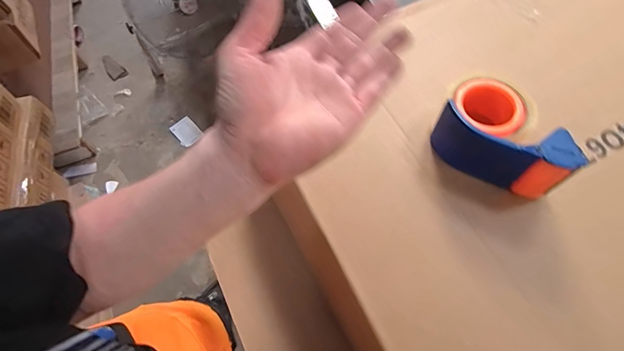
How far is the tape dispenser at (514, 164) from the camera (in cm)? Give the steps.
Opposite edges: (447, 101), (558, 184)
Physical size ≈ 15.2 cm
Apparent size = √((558 − 447)² + (184 − 101)²) = 139 px
Focal length ≈ 350 px
Distance = focal length × physical size ÷ apparent size = 350 × 15.2 ÷ 139 = 38.3 cm
